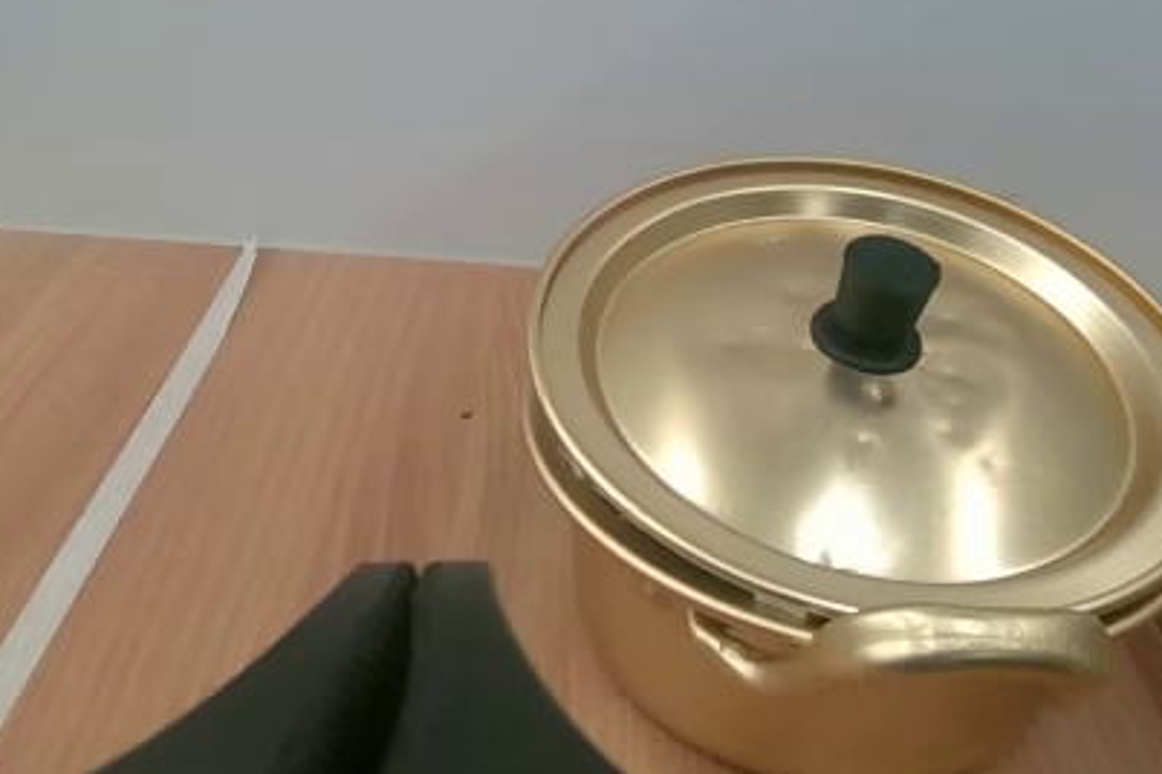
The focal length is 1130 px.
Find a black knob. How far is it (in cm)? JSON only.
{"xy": [865, 327], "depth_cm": 26.9}
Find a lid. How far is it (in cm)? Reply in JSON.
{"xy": [859, 385], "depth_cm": 26.9}
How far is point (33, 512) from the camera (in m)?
0.34
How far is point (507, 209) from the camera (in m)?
0.49
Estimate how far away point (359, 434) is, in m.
0.39
